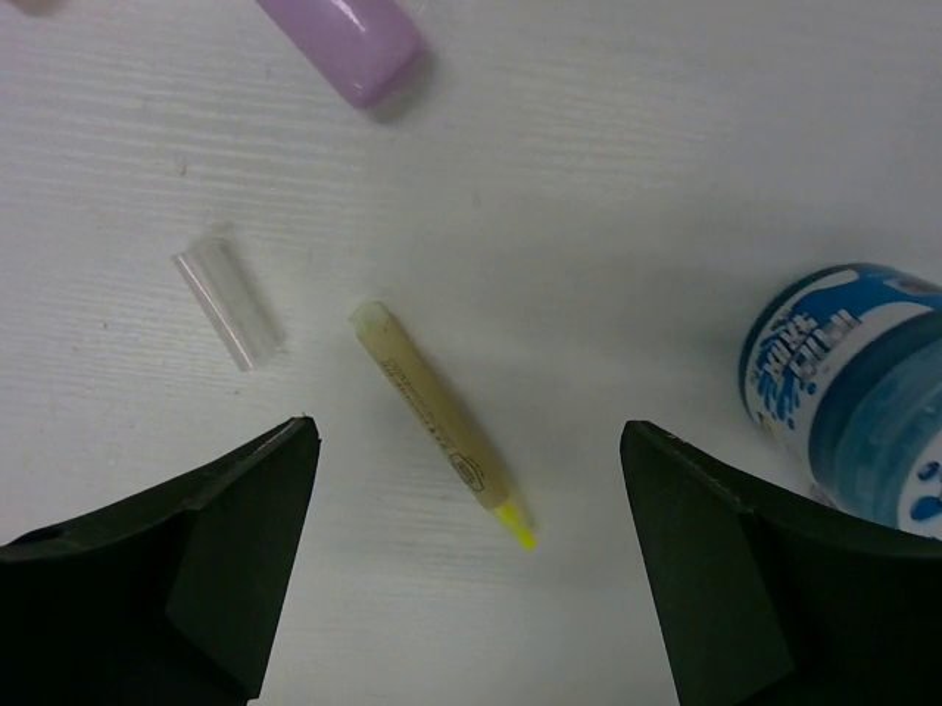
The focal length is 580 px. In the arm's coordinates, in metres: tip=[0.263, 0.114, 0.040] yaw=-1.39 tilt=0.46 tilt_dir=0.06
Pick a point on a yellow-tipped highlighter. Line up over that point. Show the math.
Yellow-tipped highlighter: at (380, 334)
Going straight down, the gripper lands at: (460, 370)
Gap right in the picture ~ -0.024 m
Gap up in the picture ~ 0.015 m
Picture right, in the arm's axes = (cos(yaw), sin(yaw)) = (cos(-1.39), sin(-1.39)) = (0.180, -0.984)
Picture up, in the arm's axes = (-sin(yaw), cos(yaw)) = (0.984, 0.180)
Move = gap right * picture right + gap up * picture up = -0.024 * (0.180, -0.984) + 0.015 * (0.984, 0.180) = (0.010, 0.026) m
Target = tip + move = (0.263, 0.114) + (0.010, 0.026) = (0.273, 0.140) m
Length of the move = sqrt(0.010**2 + 0.026**2) = 0.028 m
Already lined up (within 0.02 m)? 0.028 >= 0.02, so no
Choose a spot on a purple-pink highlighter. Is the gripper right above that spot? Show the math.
Purple-pink highlighter: at (364, 44)
Going straight down, the gripper lands at: (460, 370)
Gap right in the picture ~ -0.021 m
Gap up in the picture ~ 0.090 m
Picture right, in the arm's axes = (cos(yaw), sin(yaw)) = (cos(-1.39), sin(-1.39)) = (0.180, -0.984)
Picture up, in the arm's axes = (-sin(yaw), cos(yaw)) = (0.984, 0.180)
Move = gap right * picture right + gap up * picture up = -0.021 * (0.180, -0.984) + 0.090 * (0.984, 0.180) = (0.085, 0.037) m
Target = tip + move = (0.263, 0.114) + (0.085, 0.037) = (0.348, 0.151) m
Length of the move = sqrt(0.085**2 + 0.037**2) = 0.093 m
Lined up (within 0.02 m)? 0.093 >= 0.02, so no
